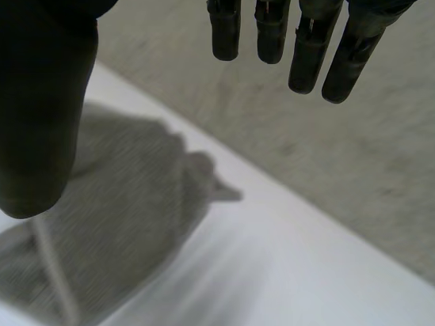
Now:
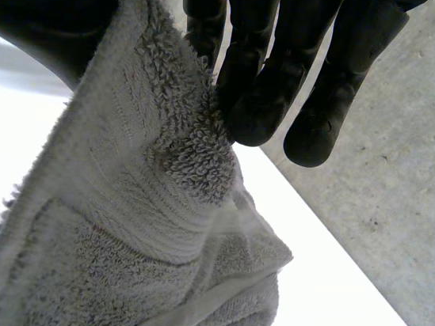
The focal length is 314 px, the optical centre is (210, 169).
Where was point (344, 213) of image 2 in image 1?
[262, 147]
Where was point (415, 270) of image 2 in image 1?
[328, 173]
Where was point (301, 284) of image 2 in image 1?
[241, 212]
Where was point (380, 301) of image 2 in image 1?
[310, 208]
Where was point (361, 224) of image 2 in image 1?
[278, 151]
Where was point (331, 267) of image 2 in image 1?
[263, 194]
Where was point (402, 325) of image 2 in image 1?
[330, 221]
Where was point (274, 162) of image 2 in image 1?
[192, 123]
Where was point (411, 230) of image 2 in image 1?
[316, 142]
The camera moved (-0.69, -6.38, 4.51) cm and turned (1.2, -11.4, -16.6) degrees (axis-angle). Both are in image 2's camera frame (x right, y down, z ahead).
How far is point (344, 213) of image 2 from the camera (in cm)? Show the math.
Same point in image 1: (262, 147)
Lens distortion: small
Corrected for the turn = (262, 147) rotated by (-1.2, 11.4, 16.6) degrees = (332, 178)
Parallax in y = 178 - 213 = -35 px
Pixels from centre = 178 - 169 = 9 px
Depth = (focal length · move down - pixels from centre · move ahead) / parallax = (314 · (-6.38) - 9 · 4.51) / (-35) = (-2003.32 - 40.59) / (-35) = -2043.91 / (-35) = 58.4 cm
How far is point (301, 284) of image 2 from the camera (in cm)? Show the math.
Same point in image 1: (241, 212)
Lens distortion: small
Corrected for the turn = (241, 212) rotated by (-1.2, 11.4, 16.6) degrees = (290, 237)
Parallax in y = 237 - 284 = -47 px
Pixels from centre = 237 - 169 = 68 px
Depth = (focal length · move down - pixels from centre · move ahead) / parallax = (314 · (-6.38) - 68 · 4.51) / (-47) = (-2003.32 - 306.68) / (-47) = -2310 / (-47) = 49.1 cm
